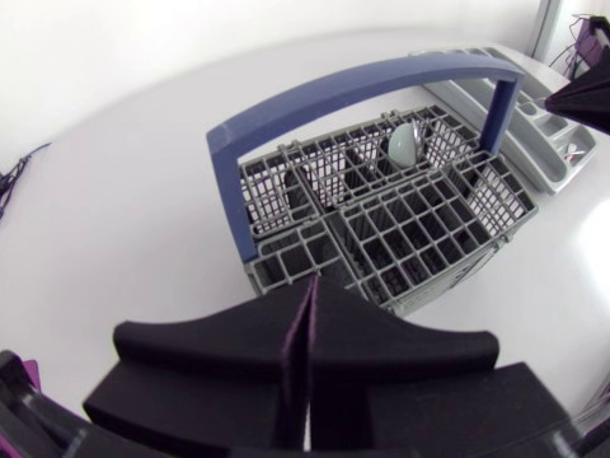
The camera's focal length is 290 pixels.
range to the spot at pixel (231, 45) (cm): 56.6
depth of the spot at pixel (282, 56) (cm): 56.4
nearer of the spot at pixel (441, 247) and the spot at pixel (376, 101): spot at pixel (441, 247)
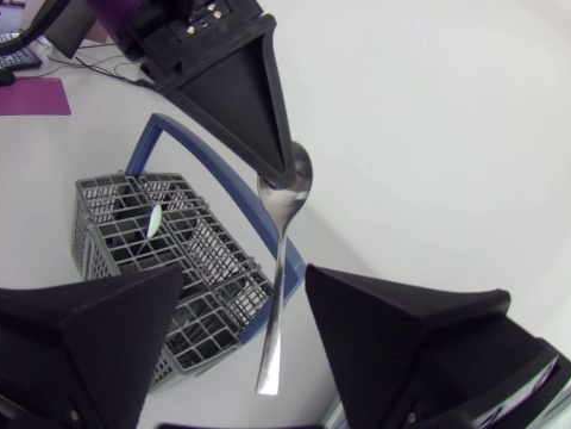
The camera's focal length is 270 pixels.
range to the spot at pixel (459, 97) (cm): 54.7
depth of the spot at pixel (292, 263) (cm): 17.9
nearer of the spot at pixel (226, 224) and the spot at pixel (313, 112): spot at pixel (226, 224)
